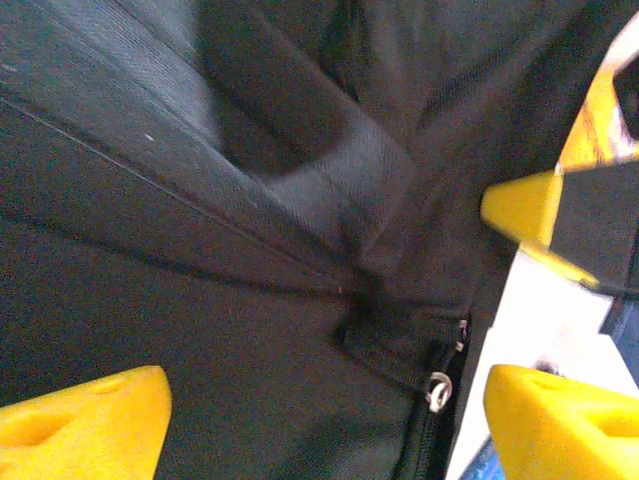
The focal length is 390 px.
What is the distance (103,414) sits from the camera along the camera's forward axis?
0.228 feet

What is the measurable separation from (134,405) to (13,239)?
0.296 feet

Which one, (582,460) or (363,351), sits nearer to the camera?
(582,460)

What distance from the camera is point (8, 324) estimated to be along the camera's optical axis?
128 mm

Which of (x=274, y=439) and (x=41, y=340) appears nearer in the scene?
(x=41, y=340)

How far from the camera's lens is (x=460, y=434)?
23.4 cm

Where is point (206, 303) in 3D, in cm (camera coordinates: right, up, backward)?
(-4.6, -2.6, -15.9)

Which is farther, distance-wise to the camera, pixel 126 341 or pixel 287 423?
pixel 287 423

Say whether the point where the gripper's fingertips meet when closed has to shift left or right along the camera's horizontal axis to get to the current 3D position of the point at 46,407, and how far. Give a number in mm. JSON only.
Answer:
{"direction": "left", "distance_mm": 53}

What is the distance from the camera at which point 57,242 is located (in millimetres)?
138

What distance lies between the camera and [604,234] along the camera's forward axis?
0.544 feet

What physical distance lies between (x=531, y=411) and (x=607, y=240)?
126mm

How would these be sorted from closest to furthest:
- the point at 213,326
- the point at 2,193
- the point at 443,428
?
the point at 2,193 → the point at 213,326 → the point at 443,428

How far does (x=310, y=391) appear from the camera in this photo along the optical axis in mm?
183

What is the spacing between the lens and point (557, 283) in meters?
0.296

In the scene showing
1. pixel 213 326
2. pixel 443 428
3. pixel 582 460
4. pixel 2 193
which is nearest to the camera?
pixel 582 460

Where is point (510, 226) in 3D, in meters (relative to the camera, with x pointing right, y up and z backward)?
(0.091, 0.006, -0.186)

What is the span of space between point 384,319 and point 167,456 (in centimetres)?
10.8

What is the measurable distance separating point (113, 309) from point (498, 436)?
13.0 centimetres

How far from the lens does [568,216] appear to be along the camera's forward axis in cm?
17.1

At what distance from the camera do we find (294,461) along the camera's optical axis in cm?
17.8

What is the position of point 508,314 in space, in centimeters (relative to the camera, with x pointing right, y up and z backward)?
(12.8, -5.1, -26.4)

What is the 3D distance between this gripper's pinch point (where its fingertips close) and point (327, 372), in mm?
99

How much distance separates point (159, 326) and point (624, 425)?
0.142 meters

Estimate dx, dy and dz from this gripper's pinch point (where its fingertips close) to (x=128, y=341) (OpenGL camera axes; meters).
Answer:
(-0.073, -0.003, -0.052)

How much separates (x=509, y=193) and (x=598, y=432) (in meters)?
0.145

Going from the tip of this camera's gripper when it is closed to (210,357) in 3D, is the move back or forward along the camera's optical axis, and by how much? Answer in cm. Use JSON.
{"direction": "forward", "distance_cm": 6.7}
